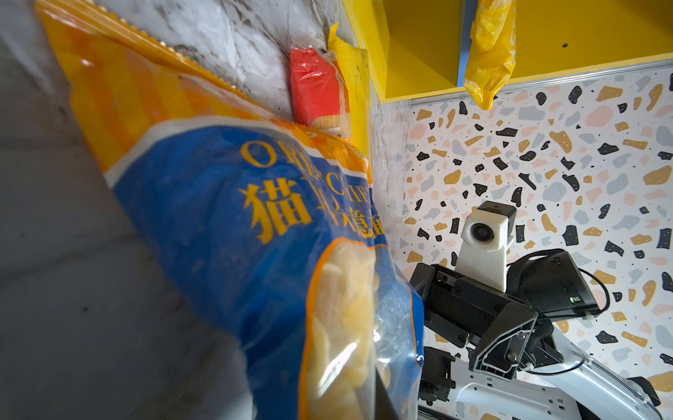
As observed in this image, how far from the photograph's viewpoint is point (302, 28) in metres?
0.204

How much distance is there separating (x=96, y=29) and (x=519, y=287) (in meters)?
0.385

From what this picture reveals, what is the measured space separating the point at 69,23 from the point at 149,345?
0.116 metres

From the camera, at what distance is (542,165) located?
71.2 centimetres

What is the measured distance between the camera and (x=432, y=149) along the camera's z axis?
0.859 meters

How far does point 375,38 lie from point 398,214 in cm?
52.4

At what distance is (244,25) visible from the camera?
147 millimetres

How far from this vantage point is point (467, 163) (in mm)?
801

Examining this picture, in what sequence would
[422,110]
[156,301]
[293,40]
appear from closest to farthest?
[156,301]
[293,40]
[422,110]

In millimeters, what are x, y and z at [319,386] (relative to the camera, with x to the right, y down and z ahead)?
(-3, 41, 63)

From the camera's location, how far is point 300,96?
18.3 cm

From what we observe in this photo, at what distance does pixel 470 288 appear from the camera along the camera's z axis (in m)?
0.243

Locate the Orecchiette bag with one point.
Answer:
(233, 233)

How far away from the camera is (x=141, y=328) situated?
4.16 inches

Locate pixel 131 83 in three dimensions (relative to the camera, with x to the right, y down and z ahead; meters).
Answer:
(-0.061, -0.040, 0.072)

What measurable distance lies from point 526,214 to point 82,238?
0.932 metres

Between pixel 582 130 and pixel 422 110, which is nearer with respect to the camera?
pixel 582 130

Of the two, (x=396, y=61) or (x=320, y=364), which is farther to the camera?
(x=396, y=61)
